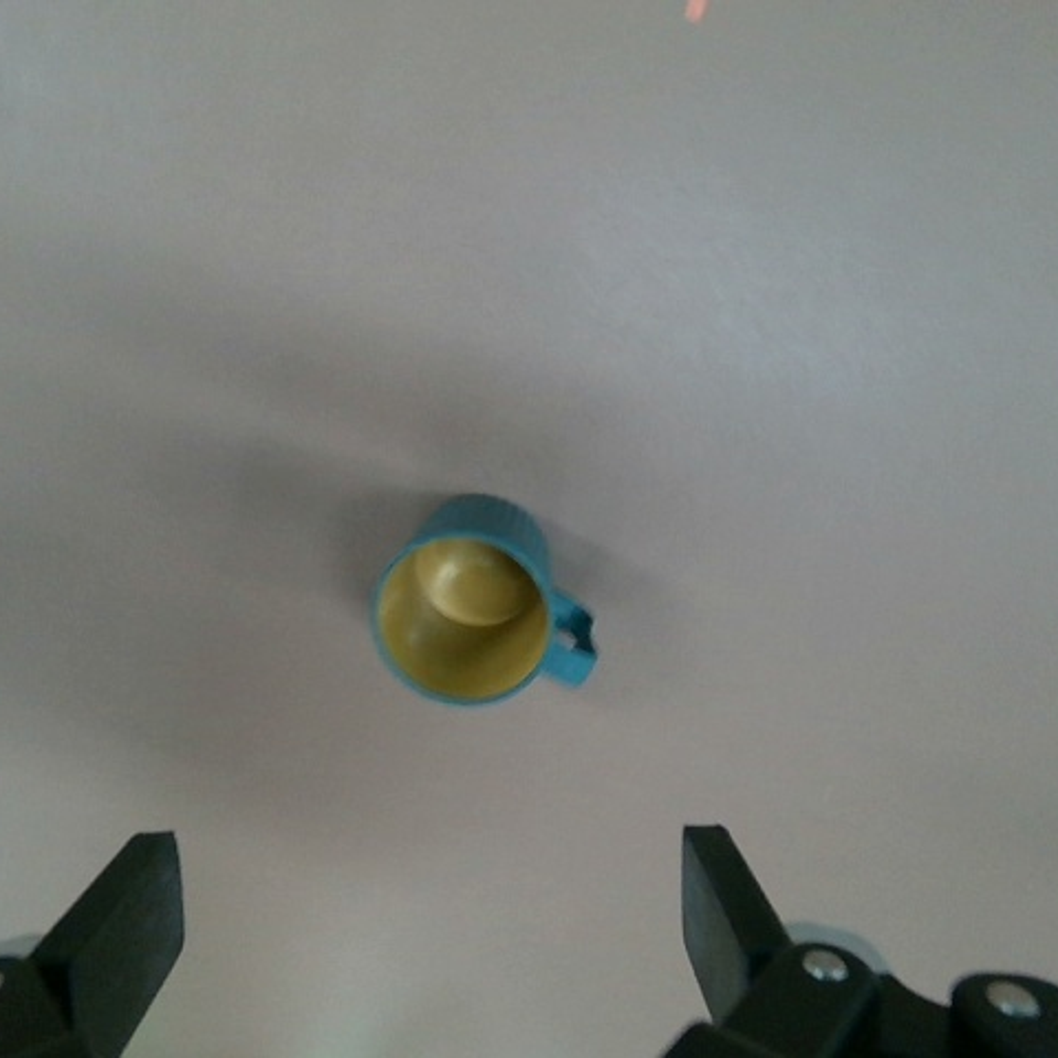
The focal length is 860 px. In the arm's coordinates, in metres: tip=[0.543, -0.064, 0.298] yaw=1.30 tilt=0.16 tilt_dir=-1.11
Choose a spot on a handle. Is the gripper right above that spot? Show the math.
Handle: at (567, 662)
Where the gripper would land: (520, 544)
Gap right in the image ≈ 0.023 m
Gap up in the image ≈ -0.056 m
Image right, in the arm's axes = (cos(yaw), sin(yaw)) = (cos(1.30), sin(1.30)) = (0.267, 0.964)
Image up, in the arm's axes = (-sin(yaw), cos(yaw)) = (-0.964, 0.267)
Move = gap right · image right + gap up · image up = 0.023 · (0.267, 0.964) + (-0.056) · (-0.964, 0.267) = (0.060, 0.007) m
Goal = tip + move = (0.543, -0.064) + (0.060, 0.007) = (0.603, -0.057) m
Length of the move = √(0.060² + 0.007²) = 0.060 m
Lined up (within 0.02 m)? 0.060 ≥ 0.02, so no
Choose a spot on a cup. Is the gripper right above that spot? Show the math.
Cup: at (474, 622)
Where the gripper would land: (520, 544)
Gap right in the image ≈ -0.029 m
Gap up in the image ≈ -0.059 m
Image right, in the arm's axes = (cos(yaw), sin(yaw)) = (cos(1.30), sin(1.30)) = (0.267, 0.964)
Image up, in the arm's axes = (-sin(yaw), cos(yaw)) = (-0.964, 0.267)
Move = gap right · image right + gap up · image up = -0.029 · (0.267, 0.964) + (-0.059) · (-0.964, 0.267) = (0.049, -0.044) m
Goal = tip + move = (0.543, -0.064) + (0.049, -0.044) = (0.592, -0.108) m
Length of the move = √(0.049² + (-0.044)²) = 0.066 m
Lined up (within 0.02 m)? 0.066 ≥ 0.02, so no
